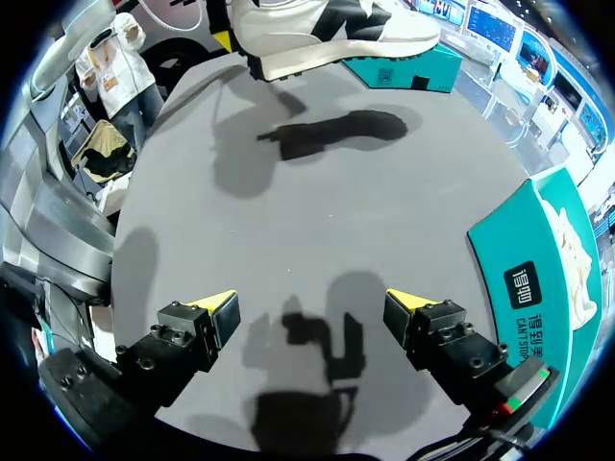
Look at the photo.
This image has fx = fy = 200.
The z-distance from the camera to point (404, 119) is 355 millimetres.
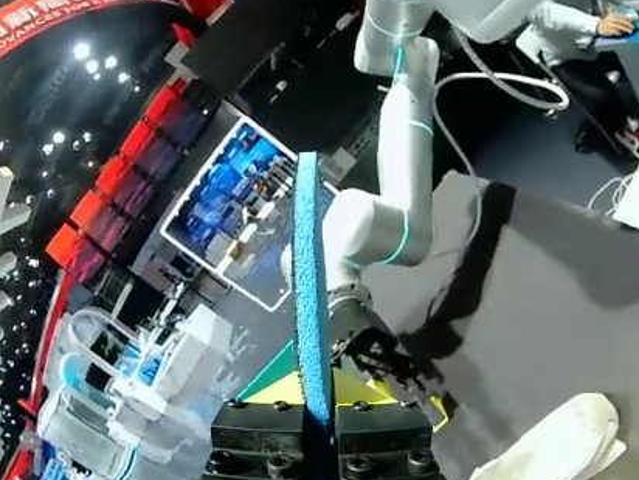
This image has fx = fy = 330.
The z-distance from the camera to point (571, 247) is 431 millimetres.
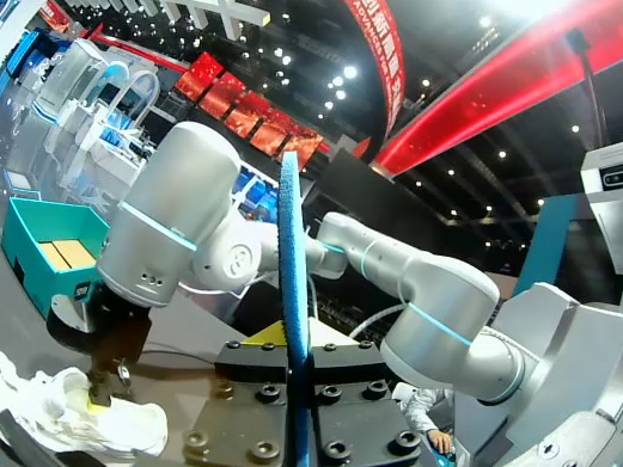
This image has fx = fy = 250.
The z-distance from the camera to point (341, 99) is 5121 millimetres.
